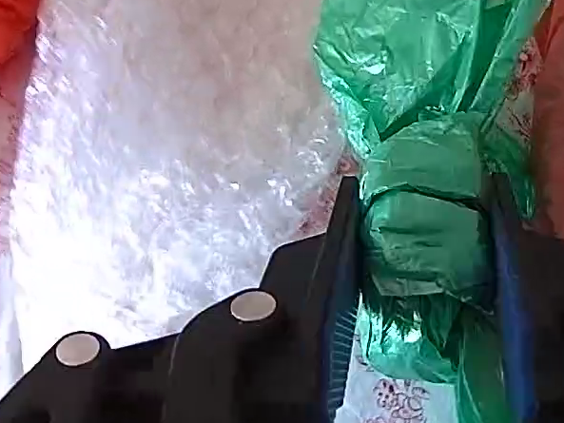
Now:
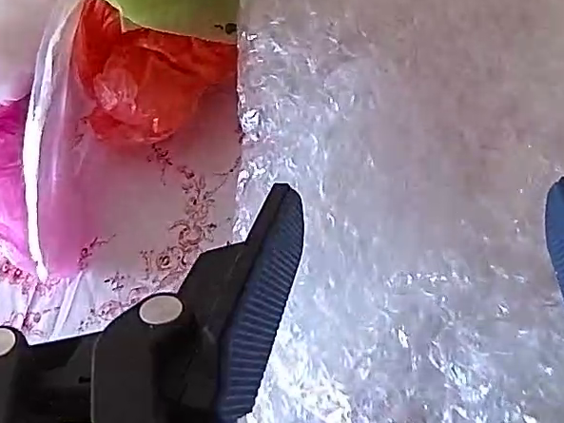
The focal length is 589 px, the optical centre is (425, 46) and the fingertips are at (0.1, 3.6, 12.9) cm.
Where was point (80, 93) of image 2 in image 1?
out of view
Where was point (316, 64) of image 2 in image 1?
out of view
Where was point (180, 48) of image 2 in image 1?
out of view
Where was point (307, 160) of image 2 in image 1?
[78, 77]
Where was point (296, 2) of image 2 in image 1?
out of view
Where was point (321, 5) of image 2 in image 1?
out of view
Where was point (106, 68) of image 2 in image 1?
out of view
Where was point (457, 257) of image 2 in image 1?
[187, 167]
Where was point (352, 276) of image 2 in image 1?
[103, 180]
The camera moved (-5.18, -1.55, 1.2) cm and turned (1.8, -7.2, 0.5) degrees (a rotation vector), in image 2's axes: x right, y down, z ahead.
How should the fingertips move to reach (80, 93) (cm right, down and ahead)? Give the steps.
Match in image 1: out of view, so can't triangulate
Depth by eye ≈ 17.8 cm
Right of the camera ≈ -11.9 cm
Down from the camera ≈ 1.6 cm
From the fingertips = (right, down, depth) − fingertips = (-11.9, 1.6, 17.8) − (0.1, 3.6, 12.9) = (-12.0, -2.0, 4.9) cm
Between the fingers? no
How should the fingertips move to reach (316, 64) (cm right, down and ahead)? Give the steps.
Match in image 1: out of view, so can't triangulate
Depth by eye ≈ 18.3 cm
Right of the camera = (x − centre x) × depth ÷ focal length = (316 − 425) × 18.3 ÷ 589 = -3.4 cm
Down from the camera = (y − centre y) × depth ÷ focal length = (64 − 46) × 18.3 ÷ 589 = 0.6 cm
From the fingertips = (right, down, depth) − fingertips = (-3.4, 0.6, 18.3) − (0.1, 3.6, 12.9) = (-3.5, -3.0, 5.4) cm
Between the fingers? no
